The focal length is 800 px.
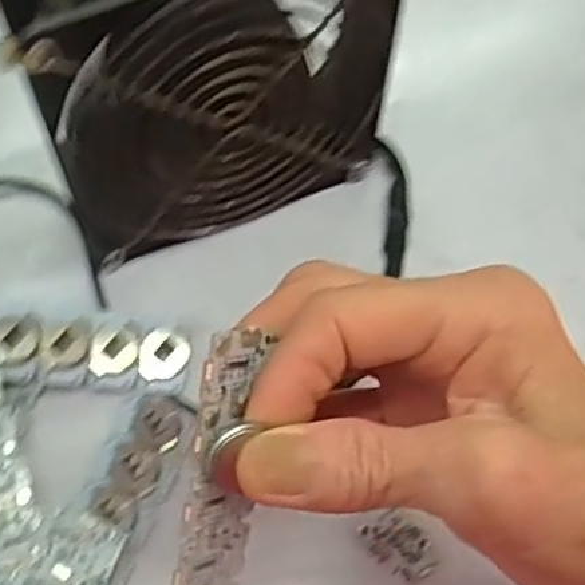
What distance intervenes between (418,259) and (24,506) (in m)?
0.174

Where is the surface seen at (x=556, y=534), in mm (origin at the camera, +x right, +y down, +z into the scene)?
(57, 53, 174)

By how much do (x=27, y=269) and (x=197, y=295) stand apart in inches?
2.87

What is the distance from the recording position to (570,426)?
18.3cm

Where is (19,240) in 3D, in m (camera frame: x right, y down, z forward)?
(-0.113, -0.021, 0.328)

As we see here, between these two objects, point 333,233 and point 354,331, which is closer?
point 354,331

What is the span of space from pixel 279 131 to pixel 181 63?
5.4cm

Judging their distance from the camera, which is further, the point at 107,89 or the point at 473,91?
the point at 473,91

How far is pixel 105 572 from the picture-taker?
9.60 inches

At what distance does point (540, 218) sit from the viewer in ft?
1.097

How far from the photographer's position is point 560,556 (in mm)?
175

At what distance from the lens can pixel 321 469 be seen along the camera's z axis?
0.183m

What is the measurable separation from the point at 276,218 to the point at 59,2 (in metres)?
0.117

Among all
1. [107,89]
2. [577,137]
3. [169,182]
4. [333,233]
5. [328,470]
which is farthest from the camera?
[577,137]

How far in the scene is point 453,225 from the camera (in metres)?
0.330

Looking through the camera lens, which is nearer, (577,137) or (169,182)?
(169,182)

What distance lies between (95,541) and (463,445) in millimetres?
133

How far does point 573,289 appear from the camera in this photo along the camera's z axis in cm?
31.7

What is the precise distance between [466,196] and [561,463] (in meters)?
0.179

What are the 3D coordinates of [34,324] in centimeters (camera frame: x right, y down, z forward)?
(-9.3, 1.2, 28.3)

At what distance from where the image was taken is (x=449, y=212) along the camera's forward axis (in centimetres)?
33.3

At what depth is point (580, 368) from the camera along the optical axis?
196 millimetres

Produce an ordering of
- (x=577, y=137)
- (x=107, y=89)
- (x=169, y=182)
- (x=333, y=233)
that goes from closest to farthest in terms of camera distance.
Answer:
(x=107, y=89) < (x=169, y=182) < (x=333, y=233) < (x=577, y=137)
